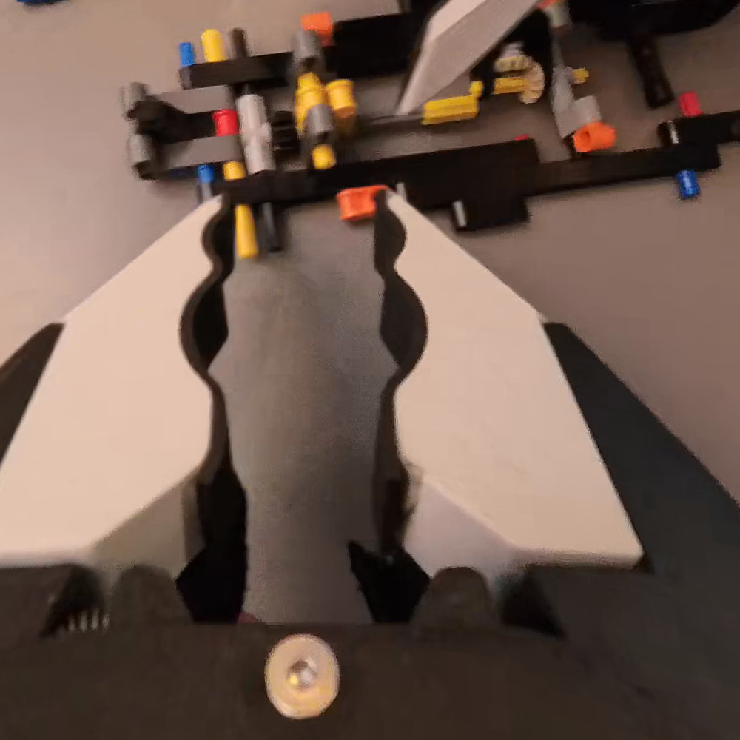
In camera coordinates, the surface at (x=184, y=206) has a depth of 16.7 centimeters.
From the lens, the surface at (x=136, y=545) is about 6.8 centimeters away.
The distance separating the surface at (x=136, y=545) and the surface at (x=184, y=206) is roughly 12.4 centimeters.
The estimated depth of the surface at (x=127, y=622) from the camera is 5.9 centimeters.
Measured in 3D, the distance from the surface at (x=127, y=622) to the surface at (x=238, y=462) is 10.7 centimeters.
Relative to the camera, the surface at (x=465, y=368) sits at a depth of 8.8 centimeters.
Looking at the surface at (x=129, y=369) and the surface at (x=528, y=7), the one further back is the surface at (x=528, y=7).
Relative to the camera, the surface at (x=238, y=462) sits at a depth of 16.5 centimeters.
